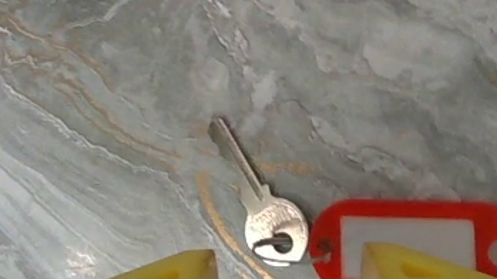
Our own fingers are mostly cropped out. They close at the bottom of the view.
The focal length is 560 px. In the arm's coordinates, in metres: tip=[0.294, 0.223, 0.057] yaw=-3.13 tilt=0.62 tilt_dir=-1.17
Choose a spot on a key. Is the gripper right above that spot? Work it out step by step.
Key: pixel (274, 219)
Going straight down, the gripper lands at: (332, 233)
Offset right in the image ≈ -0.015 m
Offset up in the image ≈ 0.003 m
Image right, in the arm's axes = (cos(yaw), sin(yaw)) = (cos(-3.13), sin(-3.13)) = (-1.000, -0.012)
Image up, in the arm's axes = (-sin(yaw), cos(yaw)) = (0.012, -1.000)
Move = offset right * image right + offset up * image up = -0.015 * (-1.000, -0.012) + 0.003 * (0.012, -1.000) = (0.015, -0.003) m
New position = tip + move = (0.294, 0.223) + (0.015, -0.003) = (0.309, 0.220) m
Distance to move = sqrt(0.015^2 + (-0.003)^2) = 0.015 m
Lined up (within 0.02 m)? 0.015 < 0.02, so yes
